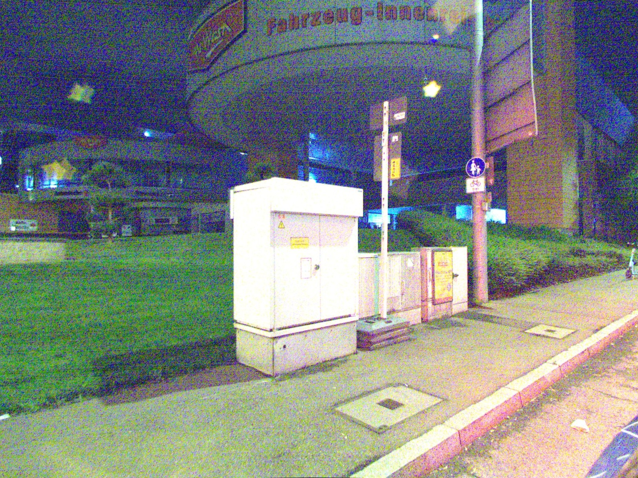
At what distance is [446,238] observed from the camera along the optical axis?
37.6ft

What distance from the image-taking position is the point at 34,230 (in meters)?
54.3

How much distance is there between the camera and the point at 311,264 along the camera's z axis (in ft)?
13.9

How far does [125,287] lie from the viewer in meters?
6.08

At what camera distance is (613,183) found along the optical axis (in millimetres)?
30527

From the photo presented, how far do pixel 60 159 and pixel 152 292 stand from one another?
57.2 meters

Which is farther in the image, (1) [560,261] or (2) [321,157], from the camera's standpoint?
(2) [321,157]

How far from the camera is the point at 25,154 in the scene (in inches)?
2002

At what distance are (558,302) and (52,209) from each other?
210 ft

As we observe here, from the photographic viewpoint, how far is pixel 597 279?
13046mm

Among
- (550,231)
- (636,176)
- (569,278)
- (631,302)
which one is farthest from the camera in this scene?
(636,176)

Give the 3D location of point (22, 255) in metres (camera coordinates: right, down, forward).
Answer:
(-5.11, 0.27, 6.80)

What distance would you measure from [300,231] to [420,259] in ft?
9.57

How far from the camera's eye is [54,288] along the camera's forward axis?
5503 mm

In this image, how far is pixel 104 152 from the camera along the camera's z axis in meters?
47.2

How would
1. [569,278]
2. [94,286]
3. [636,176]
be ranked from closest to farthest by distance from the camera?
[94,286]
[569,278]
[636,176]

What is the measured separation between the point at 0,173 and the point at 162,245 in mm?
55941

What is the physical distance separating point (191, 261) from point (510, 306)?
266 inches

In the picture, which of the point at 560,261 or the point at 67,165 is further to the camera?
the point at 67,165

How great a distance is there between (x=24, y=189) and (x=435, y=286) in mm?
60870

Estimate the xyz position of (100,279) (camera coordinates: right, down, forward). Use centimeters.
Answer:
(-343, 61, 619)

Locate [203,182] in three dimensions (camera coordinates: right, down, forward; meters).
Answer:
(-14.97, -7.09, 51.26)

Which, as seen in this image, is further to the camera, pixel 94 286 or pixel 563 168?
pixel 563 168
